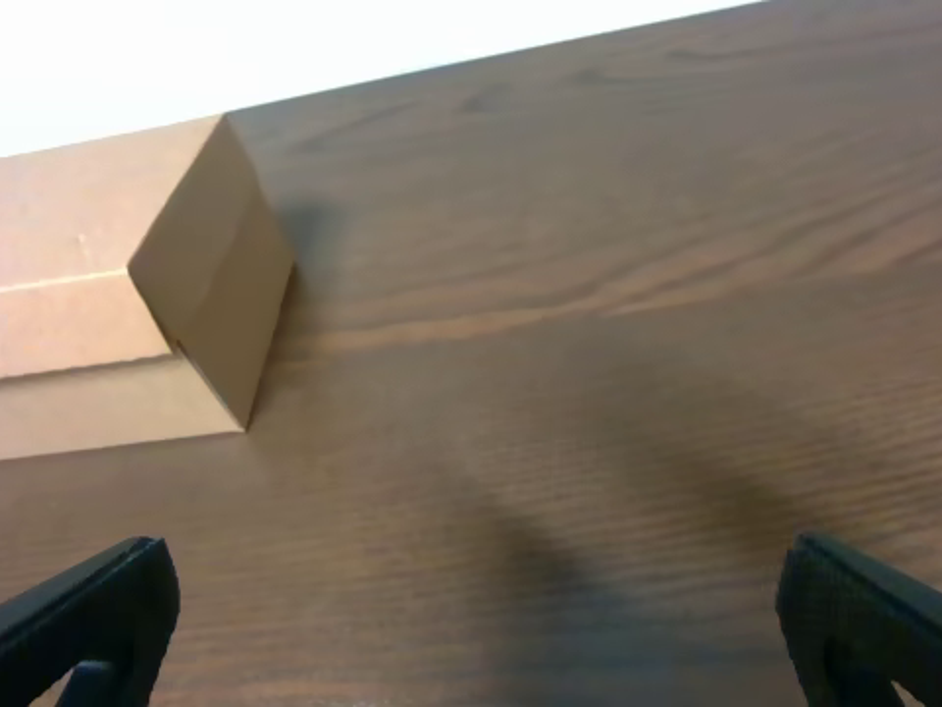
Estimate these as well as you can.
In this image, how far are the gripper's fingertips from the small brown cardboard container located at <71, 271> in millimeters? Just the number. 217
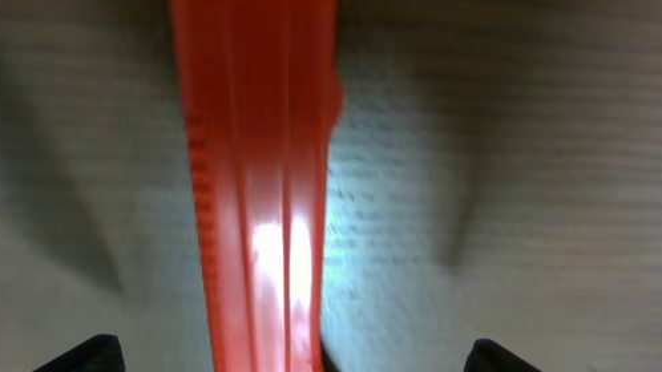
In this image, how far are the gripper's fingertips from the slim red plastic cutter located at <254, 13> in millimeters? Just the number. 70
